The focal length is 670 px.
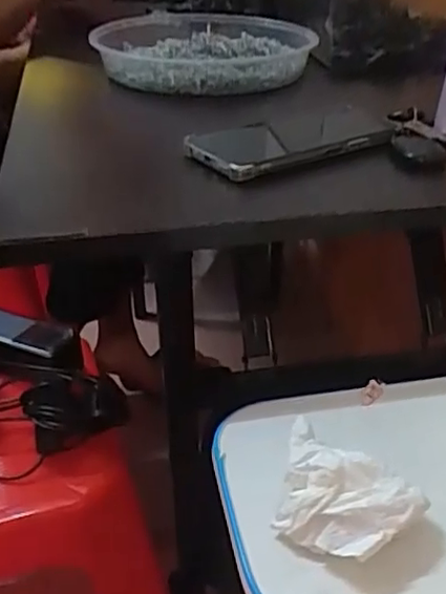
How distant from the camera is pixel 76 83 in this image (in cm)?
81.0

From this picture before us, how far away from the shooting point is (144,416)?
1332 millimetres

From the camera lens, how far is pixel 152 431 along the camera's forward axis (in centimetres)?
127.6

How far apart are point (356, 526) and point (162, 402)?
107.4 centimetres

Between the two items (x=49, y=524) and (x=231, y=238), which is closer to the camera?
(x=231, y=238)

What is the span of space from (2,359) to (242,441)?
40.8cm

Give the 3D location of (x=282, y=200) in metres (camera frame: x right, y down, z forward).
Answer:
(0.045, -0.070, 0.498)

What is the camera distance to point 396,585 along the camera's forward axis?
309mm

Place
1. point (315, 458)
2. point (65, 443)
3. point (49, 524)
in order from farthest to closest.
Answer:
point (65, 443), point (49, 524), point (315, 458)

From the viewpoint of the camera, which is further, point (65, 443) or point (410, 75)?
point (410, 75)

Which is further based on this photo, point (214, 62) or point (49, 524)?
point (214, 62)

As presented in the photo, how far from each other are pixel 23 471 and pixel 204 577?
0.339 metres

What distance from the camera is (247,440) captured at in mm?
405

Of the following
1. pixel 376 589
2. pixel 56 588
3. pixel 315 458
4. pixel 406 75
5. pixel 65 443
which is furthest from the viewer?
pixel 56 588

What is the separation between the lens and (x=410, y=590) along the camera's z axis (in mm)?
307

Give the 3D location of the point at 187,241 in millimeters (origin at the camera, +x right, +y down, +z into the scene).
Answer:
(-22, -34, 419)

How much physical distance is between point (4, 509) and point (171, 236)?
33.5 centimetres

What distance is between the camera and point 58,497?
0.605 meters

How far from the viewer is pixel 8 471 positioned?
2.083ft

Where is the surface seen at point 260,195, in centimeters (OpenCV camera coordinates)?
(2.8, -7.4, 49.6)

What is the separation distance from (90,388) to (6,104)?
633 millimetres

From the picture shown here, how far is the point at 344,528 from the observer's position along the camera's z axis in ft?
1.033

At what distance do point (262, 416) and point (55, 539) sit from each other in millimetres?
283
